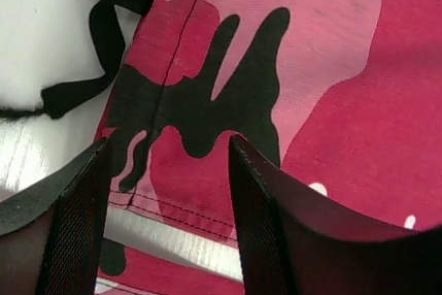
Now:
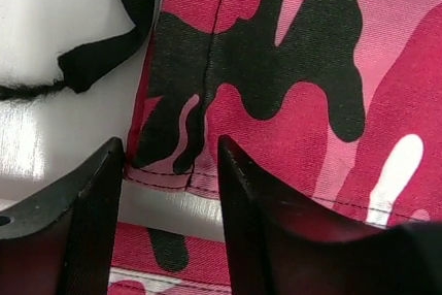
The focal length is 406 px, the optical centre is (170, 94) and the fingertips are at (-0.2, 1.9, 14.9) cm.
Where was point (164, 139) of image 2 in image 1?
[114, 162]
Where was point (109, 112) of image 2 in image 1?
[73, 139]
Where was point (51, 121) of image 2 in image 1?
[27, 140]
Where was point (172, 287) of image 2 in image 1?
[109, 289]
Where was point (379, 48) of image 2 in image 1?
[291, 111]
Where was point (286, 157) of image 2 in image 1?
[214, 191]
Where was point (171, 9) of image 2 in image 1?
[132, 63]
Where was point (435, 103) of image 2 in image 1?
[337, 160]
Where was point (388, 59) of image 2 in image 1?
[299, 120]
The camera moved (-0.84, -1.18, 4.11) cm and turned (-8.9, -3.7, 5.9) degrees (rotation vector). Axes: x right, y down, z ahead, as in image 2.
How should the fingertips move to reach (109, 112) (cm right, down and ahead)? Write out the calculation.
Match in image 1: (73, 139)
Lens distortion: small
Corrected for the turn = (73, 139) rotated by (8.9, 3.7, -5.9) degrees = (103, 84)
Parallax in y = 84 − 112 = -28 px
Pixels from centre = 84 − 94 = -10 px
Depth = (focal length × move down − pixels from centre × move ahead) ÷ parallax = (406 × (-1.18) − (-10) × 4.11) ÷ (-28) = (-479.08 − (-41.1)) ÷ (-28) = -437.98 ÷ (-28) = 15.6 cm
Right of the camera = (x − centre x) × depth ÷ focal length = (109 − 170) × 15.6 ÷ 406 = -2.3 cm
Down from the camera = (y − centre y) × depth ÷ focal length = (112 − 94) × 15.6 ÷ 406 = 0.7 cm
From the fingertips = (right, down, depth) − fingertips = (-2.3, 0.7, 15.6) − (-0.2, 1.9, 14.9) = (-2.1, -1.2, 0.7) cm
Would closing now pinch that exact spot? maybe
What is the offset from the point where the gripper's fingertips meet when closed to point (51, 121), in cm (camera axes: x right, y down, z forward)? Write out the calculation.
Match in image 1: (27, 140)
Lens distortion: small
Corrected for the turn = (27, 140) rotated by (8.9, 3.7, -5.9) degrees = (59, 89)
Parallax in y = 89 − 121 = -32 px
Pixels from centre = 89 − 94 = -5 px
Depth = (focal length × move down − pixels from centre × move ahead) ÷ parallax = (406 × (-1.18) − (-5) × 4.11) ÷ (-32) = (-479.08 − (-20.55)) ÷ (-32) = -458.53 ÷ (-32) = 14.3 cm
Right of the camera = (x − centre x) × depth ÷ focal length = (51 − 170) × 14.3 ÷ 406 = -4.2 cm
Down from the camera = (y − centre y) × depth ÷ focal length = (121 − 94) × 14.3 ÷ 406 = 1.0 cm
From the fingertips = (right, down, depth) − fingertips = (-4.2, 1.0, 14.3) − (-0.2, 1.9, 14.9) = (-4.0, -0.9, -0.6) cm
Would closing now pinch that exact spot? maybe
